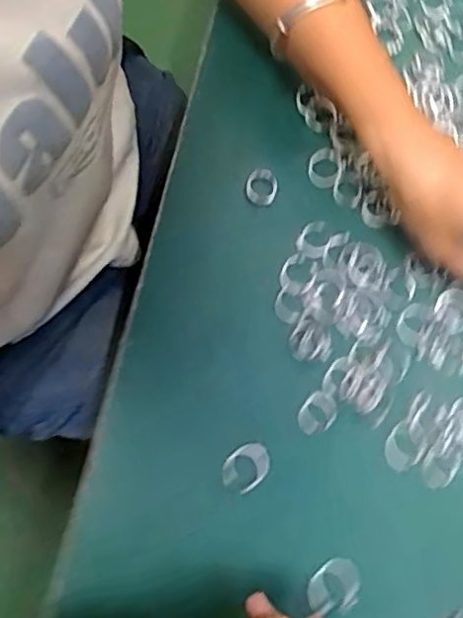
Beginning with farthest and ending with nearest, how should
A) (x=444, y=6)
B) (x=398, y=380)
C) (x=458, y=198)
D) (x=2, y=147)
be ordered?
(x=444, y=6) → (x=398, y=380) → (x=458, y=198) → (x=2, y=147)

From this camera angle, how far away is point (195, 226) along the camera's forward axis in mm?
397

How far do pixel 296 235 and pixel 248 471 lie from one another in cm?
14.4

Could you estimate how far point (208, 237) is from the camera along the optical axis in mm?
395

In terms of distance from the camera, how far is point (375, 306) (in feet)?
1.277

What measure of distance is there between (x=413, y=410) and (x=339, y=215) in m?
0.131

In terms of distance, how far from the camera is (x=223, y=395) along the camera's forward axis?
1.233 feet

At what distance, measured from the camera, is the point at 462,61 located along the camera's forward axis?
425 mm

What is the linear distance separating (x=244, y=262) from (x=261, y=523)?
0.493ft

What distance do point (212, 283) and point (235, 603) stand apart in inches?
6.88

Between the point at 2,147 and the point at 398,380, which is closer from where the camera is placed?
the point at 2,147

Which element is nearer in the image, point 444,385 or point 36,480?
point 444,385

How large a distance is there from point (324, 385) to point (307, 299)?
0.053 m

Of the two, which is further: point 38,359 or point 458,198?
point 38,359

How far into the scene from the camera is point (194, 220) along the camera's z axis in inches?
15.66

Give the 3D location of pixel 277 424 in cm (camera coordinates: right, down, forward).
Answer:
(2.8, 6.6, 37.3)

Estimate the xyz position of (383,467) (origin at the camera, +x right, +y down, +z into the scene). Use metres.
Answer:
(0.091, 0.092, 0.376)

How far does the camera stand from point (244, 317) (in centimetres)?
38.4

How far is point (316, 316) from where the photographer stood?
0.382 metres

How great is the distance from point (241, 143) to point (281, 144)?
0.089 ft

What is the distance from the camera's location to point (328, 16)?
1.076 feet

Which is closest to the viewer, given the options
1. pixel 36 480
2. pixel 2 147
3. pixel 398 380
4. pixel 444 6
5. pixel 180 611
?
pixel 2 147

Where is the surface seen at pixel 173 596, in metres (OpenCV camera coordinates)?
(-0.028, 0.147, 0.350)
